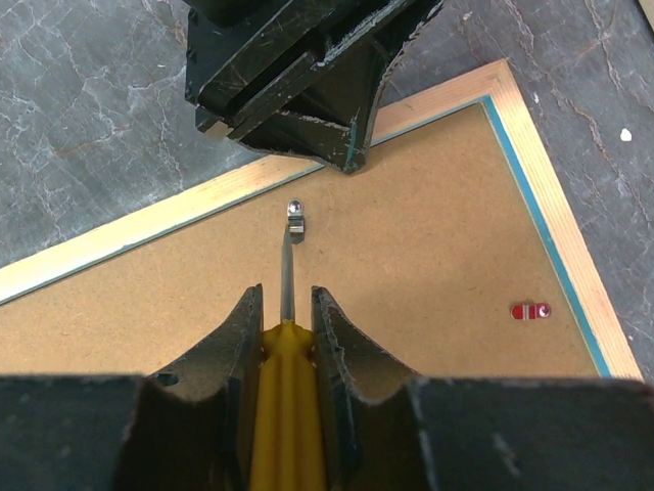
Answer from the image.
How much distance separates the camera from point <466, 191>? Reply in plain English.
Point <466, 191> is at a depth of 23.7 cm.
Could you estimate how far point <345, 285> is from the camera? Reply in plain English.
The depth of point <345, 285> is 22.8 cm.
What is the depth value of point <253, 62>? Reply in plain English.
Looking through the camera, point <253, 62> is about 13.0 cm away.
Quick sanity check: point <497, 297> more than 50 cm out from the camera? (yes/no)
no
How much distance separates the camera from point <175, 331>? Reply in plain English.
Along the camera's viewing axis, point <175, 331> is 22.1 cm out.
Tell me the distance from the camera to point <482, 128>. Reply in plain English.
By my estimate, point <482, 128> is 23.9 cm from the camera.
distance point <345, 285> and point <175, 331>
Reply in plain English.
The estimated distance from point <175, 331> to point <345, 285> is 9.1 cm.
Give the depth of point <453, 59> relative to the camera. Reply in plain English.
The camera sees point <453, 59> at a depth of 24.8 cm.
